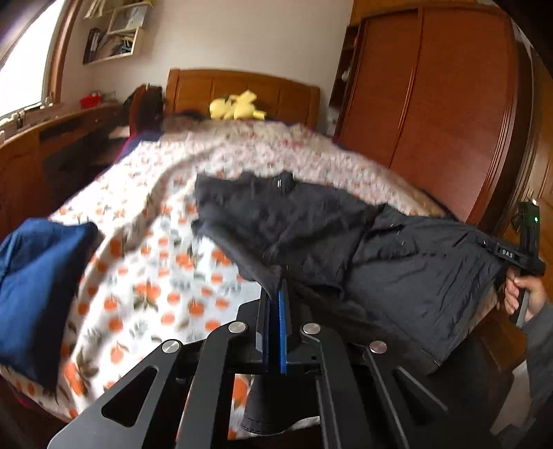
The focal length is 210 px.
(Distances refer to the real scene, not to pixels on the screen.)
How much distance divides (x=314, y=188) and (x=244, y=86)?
1.574 meters

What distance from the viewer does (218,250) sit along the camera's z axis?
0.381m

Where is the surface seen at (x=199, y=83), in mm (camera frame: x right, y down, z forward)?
(-670, -1328, 1463)

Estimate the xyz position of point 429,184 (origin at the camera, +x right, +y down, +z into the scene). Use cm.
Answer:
(85.1, -26.5, 92.1)

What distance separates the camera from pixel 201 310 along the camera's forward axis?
260mm

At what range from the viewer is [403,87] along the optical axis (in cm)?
96.0

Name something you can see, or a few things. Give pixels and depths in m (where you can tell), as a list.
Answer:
- yellow plush toy [237,105]: 1.530 m
- orange-fruit-print cover [156,269]: 0.305 m
- wooden wardrobe [432,104]: 0.785 m
- large black jacket [346,235]: 0.429 m
- desk [52,138]
- folded blue garment [38,283]

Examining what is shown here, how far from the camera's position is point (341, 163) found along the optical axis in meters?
1.087

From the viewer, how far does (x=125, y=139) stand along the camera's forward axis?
1.077 meters

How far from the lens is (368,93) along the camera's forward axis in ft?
4.276

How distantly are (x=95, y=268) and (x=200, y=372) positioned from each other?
1.079ft

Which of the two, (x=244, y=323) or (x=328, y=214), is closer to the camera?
(x=244, y=323)

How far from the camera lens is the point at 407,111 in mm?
980

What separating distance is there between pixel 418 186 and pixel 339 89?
146.2cm

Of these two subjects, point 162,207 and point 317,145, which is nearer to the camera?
point 162,207

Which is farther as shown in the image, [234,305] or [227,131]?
[227,131]

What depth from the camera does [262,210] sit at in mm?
481

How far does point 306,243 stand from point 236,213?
0.166 m
